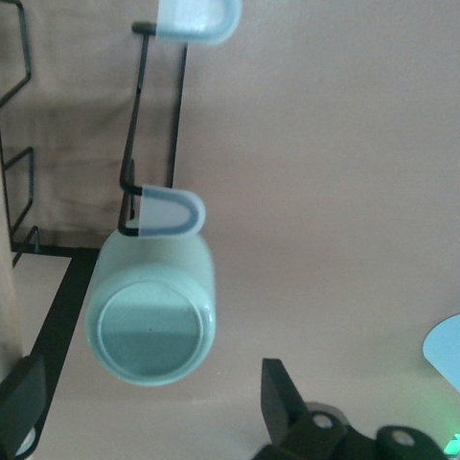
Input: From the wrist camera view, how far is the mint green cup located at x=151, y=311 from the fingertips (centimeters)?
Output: 2.5
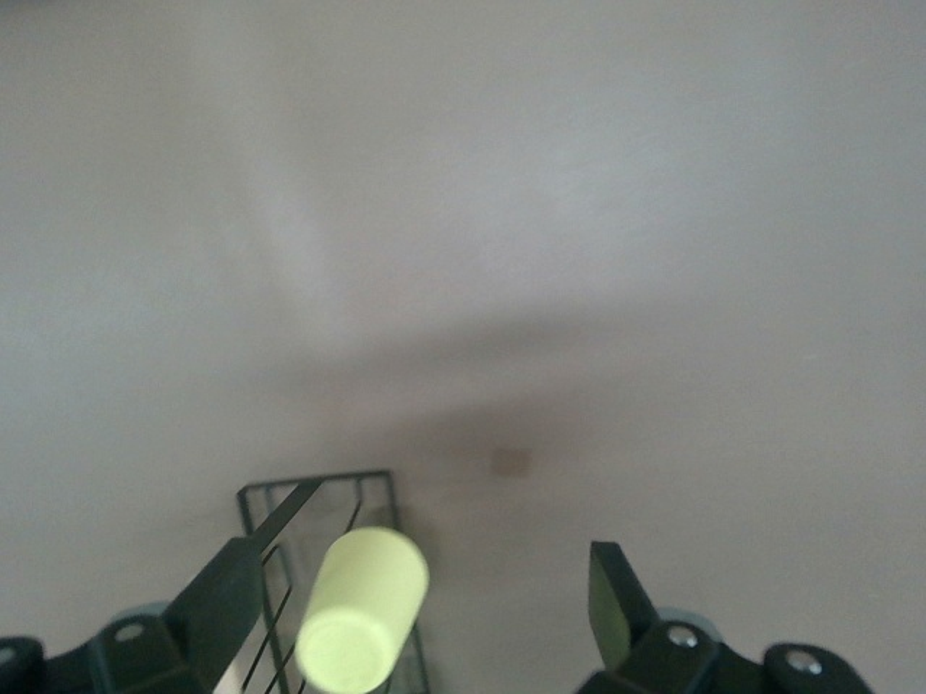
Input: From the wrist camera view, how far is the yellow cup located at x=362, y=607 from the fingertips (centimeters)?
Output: 14.1
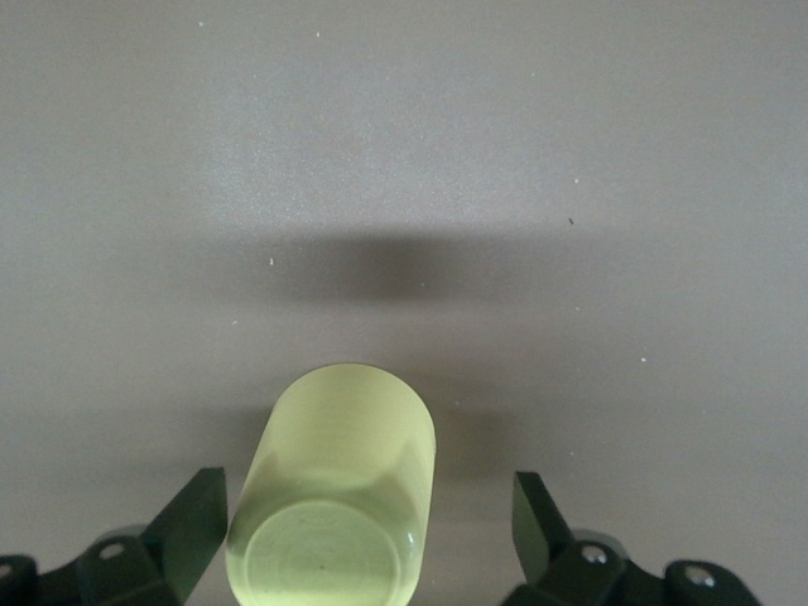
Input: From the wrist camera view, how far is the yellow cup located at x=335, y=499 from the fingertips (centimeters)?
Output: 3.9
